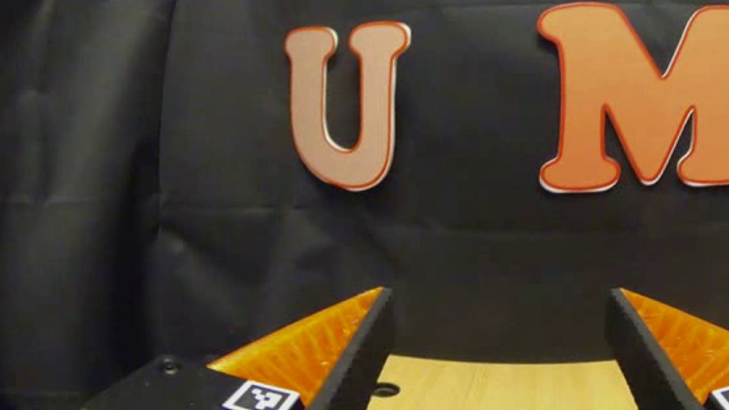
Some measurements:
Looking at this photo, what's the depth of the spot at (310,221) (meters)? around 0.851m
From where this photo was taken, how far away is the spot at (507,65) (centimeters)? around 58.8cm
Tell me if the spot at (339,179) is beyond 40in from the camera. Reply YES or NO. NO
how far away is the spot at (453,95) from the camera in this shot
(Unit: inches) around 25.2in
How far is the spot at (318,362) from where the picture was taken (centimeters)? around 11.0cm
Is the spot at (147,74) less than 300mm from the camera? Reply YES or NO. NO
